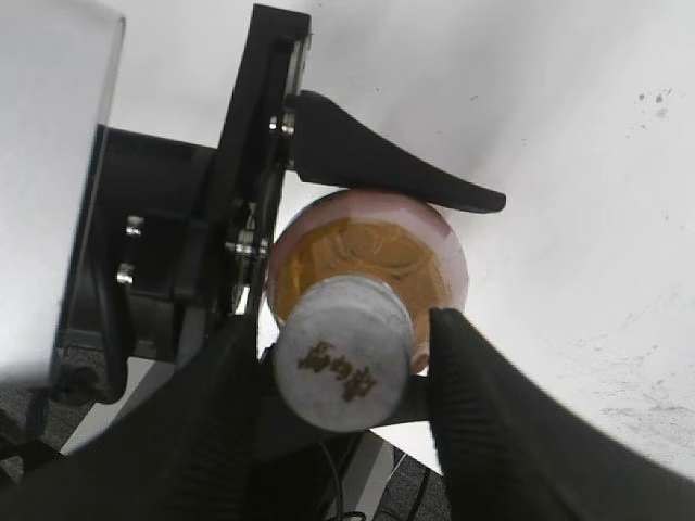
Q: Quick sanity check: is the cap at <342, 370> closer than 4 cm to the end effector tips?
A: Yes.
